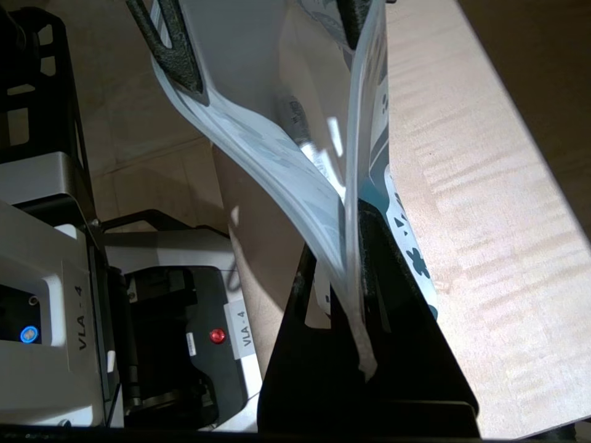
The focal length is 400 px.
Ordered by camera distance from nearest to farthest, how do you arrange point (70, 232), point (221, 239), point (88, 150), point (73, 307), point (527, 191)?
point (527, 191) < point (73, 307) < point (70, 232) < point (221, 239) < point (88, 150)

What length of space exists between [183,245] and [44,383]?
1.627 ft

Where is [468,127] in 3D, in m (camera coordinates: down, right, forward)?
(-0.064, 0.117, 0.262)

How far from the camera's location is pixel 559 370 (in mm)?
207

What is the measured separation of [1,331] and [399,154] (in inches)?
16.12

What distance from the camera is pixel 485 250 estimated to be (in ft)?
0.764

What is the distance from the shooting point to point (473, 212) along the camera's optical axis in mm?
242

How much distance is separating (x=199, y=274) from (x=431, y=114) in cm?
59.9

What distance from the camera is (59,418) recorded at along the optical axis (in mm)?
319

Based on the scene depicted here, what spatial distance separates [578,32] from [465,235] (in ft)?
0.617

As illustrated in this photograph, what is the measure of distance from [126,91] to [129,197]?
0.370m

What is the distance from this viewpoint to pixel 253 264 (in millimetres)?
249

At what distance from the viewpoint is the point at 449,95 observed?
0.892 ft

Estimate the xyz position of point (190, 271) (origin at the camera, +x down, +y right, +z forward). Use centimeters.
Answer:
(9.6, -20.2, 77.9)

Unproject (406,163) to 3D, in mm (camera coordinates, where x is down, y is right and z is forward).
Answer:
(-38, 73, 256)

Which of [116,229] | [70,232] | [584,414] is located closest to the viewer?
[584,414]

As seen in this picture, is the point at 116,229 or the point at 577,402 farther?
the point at 116,229

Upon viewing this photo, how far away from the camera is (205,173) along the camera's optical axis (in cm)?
113.4

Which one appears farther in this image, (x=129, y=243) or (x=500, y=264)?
(x=129, y=243)

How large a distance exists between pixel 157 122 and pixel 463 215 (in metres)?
1.135

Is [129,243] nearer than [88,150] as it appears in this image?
Yes

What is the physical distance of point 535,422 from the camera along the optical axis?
0.655 feet

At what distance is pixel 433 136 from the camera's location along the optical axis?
0.860 ft
